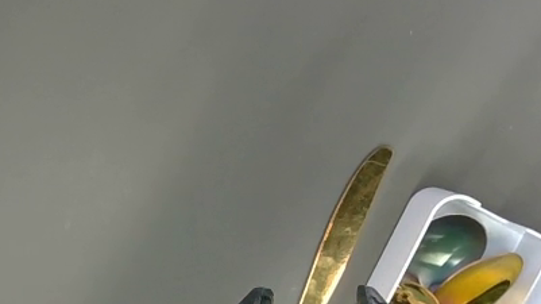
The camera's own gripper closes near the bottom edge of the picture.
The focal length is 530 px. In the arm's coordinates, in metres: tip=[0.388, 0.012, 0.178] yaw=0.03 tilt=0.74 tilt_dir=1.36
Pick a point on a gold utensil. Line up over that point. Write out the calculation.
Gold utensil: pixel (336, 251)
Going straight down, the gripper lands at: (256, 221)
Gap right in the image ≈ 0.047 m
Gap up in the image ≈ -0.019 m
Image right, in the arm's axes = (cos(yaw), sin(yaw)) = (cos(0.03), sin(0.03)) = (1.000, 0.030)
Image up, in the arm's axes = (-sin(yaw), cos(yaw)) = (-0.030, 1.000)
Move = gap right · image right + gap up · image up = 0.047 · (1.000, 0.030) + (-0.019) · (-0.030, 1.000) = (0.048, -0.018) m
Target = tip + move = (0.388, 0.012) + (0.048, -0.018) = (0.436, -0.006) m
Length of the move = √(0.048² + (-0.018)²) = 0.051 m
Lined up to begin with (within 0.02 m)? 0.051 ≥ 0.02, so no
